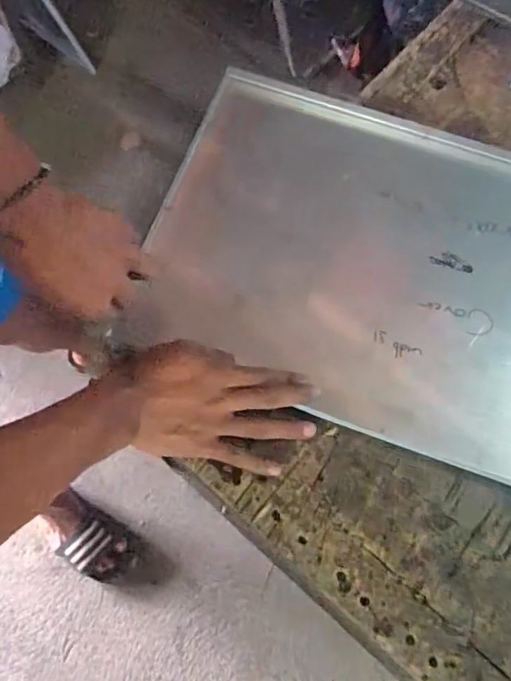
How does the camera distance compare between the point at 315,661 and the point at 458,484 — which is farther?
the point at 315,661

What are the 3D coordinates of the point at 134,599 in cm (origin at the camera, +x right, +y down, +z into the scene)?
(-25.3, 52.8, 117.0)

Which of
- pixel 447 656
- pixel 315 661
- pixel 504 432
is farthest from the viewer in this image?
pixel 315 661

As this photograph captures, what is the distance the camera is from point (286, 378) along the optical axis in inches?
19.44

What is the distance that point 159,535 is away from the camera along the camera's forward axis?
3.917 feet

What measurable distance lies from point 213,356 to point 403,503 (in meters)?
0.21

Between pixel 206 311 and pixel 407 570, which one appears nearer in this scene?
pixel 407 570

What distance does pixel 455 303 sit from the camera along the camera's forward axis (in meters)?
0.56

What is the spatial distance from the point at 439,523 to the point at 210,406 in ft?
0.72

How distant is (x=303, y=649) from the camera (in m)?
1.15

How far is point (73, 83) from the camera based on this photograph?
5.262ft

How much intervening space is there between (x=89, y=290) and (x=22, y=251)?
5.4 cm

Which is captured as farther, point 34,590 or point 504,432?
point 34,590

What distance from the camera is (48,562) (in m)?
1.19

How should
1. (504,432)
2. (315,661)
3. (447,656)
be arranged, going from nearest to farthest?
(447,656)
(504,432)
(315,661)

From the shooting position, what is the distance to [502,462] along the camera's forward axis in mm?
504

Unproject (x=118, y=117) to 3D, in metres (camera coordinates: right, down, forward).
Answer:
(-0.408, -0.667, 1.544)

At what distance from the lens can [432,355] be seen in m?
0.54

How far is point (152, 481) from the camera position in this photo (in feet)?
4.03

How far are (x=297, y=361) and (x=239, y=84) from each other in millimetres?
332

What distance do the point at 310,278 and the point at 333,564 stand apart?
259mm

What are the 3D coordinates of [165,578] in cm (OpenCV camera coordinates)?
(-19.1, 48.9, 117.9)

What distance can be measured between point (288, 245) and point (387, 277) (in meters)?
0.11
